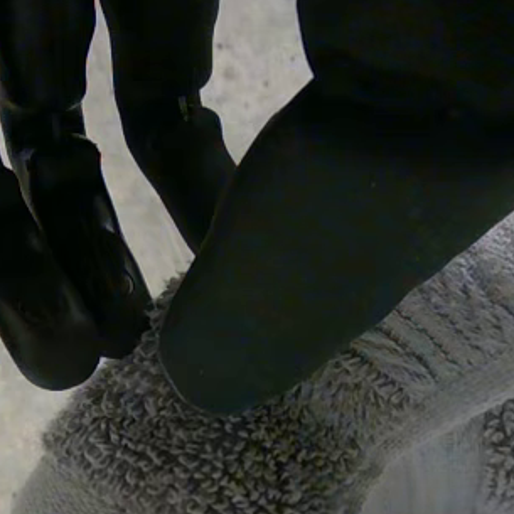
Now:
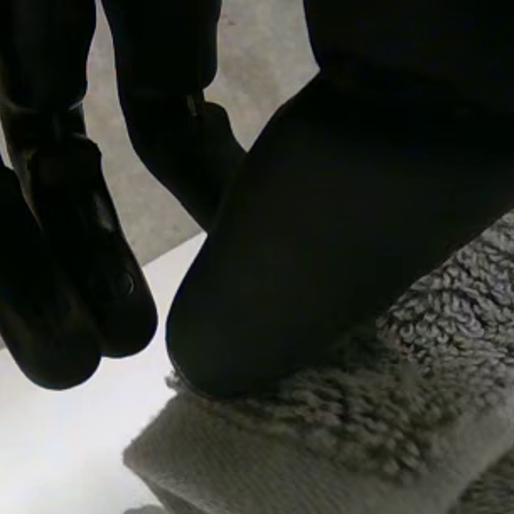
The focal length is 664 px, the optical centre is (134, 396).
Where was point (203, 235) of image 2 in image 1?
hidden
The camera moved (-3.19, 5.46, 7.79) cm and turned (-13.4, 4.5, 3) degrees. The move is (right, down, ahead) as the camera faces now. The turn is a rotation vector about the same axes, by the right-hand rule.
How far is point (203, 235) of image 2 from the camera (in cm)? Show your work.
In image 1: hidden, so can't triangulate
Estimated depth ≈ 59.8 cm
